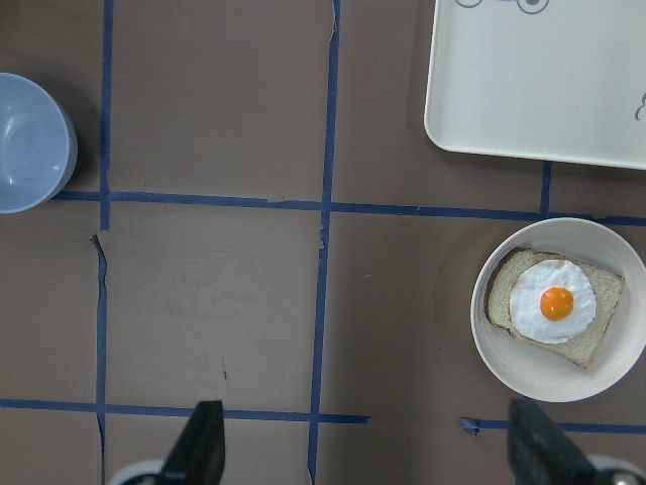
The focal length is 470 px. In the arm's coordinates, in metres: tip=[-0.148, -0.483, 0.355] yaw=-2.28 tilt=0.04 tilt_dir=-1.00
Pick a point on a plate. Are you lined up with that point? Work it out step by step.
Plate: pixel (539, 374)
Going straight down, the gripper lands at: (333, 274)
Offset right in the image: about 0.229 m
Offset up in the image: about -0.113 m
Image right, in the arm's axes = (cos(yaw), sin(yaw)) = (cos(-2.28), sin(-2.28)) = (-0.651, -0.759)
Image up, in the arm's axes = (-sin(yaw), cos(yaw)) = (0.759, -0.651)
Move = offset right * image right + offset up * image up = 0.229 * (-0.651, -0.759) + (-0.113) * (0.759, -0.651) = (-0.235, -0.100) m
Target = tip + move = (-0.148, -0.483) + (-0.235, -0.100) = (-0.383, -0.583) m
Length of the move = sqrt((-0.235)^2 + (-0.100)^2) = 0.255 m
Lined up (within 0.02 m)? 0.255 >= 0.02, so no
